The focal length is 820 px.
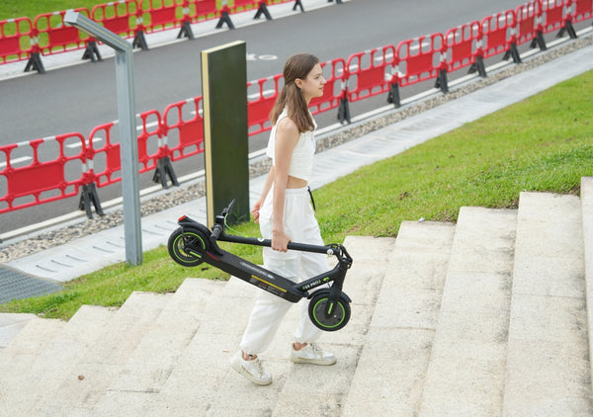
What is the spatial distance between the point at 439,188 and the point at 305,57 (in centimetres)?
400

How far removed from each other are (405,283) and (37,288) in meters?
4.39

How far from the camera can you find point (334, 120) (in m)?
15.0

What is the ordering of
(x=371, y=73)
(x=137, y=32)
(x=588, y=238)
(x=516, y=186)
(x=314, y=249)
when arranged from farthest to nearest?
(x=137, y=32)
(x=371, y=73)
(x=516, y=186)
(x=588, y=238)
(x=314, y=249)

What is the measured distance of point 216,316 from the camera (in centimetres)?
623

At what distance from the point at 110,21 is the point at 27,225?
9.28 meters

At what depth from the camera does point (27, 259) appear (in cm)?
952

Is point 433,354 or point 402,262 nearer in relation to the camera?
point 433,354

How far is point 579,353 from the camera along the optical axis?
4641 mm

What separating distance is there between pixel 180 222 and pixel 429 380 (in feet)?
5.61

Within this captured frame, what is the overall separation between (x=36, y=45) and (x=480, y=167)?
39.5 feet

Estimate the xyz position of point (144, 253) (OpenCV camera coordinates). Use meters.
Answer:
(-1.71, 0.51, 9.28)

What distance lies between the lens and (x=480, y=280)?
5.78 m

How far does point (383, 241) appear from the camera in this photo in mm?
7242

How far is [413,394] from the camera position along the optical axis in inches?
186

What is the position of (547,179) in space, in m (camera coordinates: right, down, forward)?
(2.23, -0.26, 7.33)

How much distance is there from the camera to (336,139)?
13758 millimetres

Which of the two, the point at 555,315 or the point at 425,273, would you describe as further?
the point at 425,273

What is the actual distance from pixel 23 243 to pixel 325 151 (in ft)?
16.6

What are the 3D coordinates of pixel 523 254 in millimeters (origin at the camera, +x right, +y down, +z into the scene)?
(1621, 329, 5879)

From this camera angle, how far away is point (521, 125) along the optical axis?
38.6 feet

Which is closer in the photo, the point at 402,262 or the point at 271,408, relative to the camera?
the point at 271,408

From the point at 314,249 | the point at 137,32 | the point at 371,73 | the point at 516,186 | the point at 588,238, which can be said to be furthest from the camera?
the point at 137,32
